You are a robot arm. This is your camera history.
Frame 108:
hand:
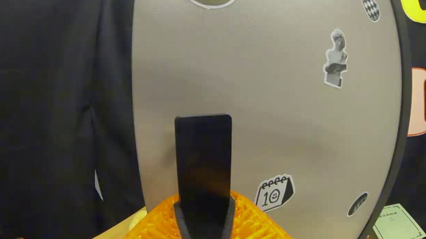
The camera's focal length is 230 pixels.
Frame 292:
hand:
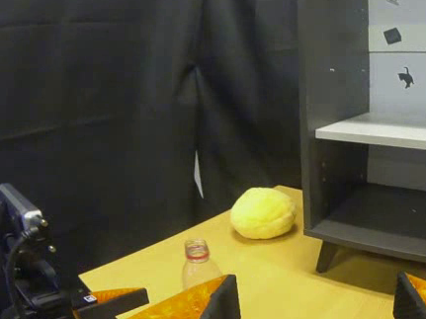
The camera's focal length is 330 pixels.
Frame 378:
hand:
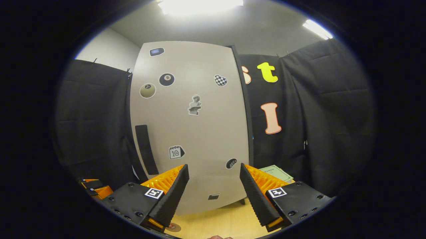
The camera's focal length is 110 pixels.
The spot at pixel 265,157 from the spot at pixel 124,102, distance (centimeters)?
141.3 centimeters

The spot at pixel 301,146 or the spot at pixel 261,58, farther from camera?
the spot at pixel 261,58

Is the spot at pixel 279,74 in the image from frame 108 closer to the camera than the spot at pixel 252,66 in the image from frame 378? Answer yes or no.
yes

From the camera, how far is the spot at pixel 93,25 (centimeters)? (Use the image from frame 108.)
89.5 centimeters

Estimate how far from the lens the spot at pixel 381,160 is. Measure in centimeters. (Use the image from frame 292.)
59.5 centimeters

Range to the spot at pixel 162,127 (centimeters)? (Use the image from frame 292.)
107.8 centimeters

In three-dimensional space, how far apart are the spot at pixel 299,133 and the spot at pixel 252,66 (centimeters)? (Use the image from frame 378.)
77.6 centimeters

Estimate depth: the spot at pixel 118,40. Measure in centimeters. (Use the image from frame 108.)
89.5 centimeters

